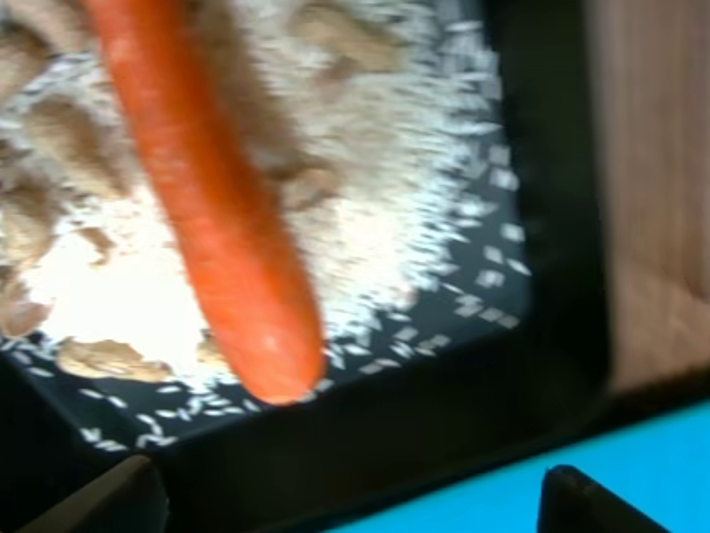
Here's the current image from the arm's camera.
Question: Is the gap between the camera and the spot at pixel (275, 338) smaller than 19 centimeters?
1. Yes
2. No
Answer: 1

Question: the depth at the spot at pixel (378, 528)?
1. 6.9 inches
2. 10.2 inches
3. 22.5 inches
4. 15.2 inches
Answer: 2

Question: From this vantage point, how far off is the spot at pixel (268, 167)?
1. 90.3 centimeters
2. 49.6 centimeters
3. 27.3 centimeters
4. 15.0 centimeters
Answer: 4

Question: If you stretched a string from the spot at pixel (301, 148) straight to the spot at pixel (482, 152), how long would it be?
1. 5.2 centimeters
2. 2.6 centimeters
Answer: 1

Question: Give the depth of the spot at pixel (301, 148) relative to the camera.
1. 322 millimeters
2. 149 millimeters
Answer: 2

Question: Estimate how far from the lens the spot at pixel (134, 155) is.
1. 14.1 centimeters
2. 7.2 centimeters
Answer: 1

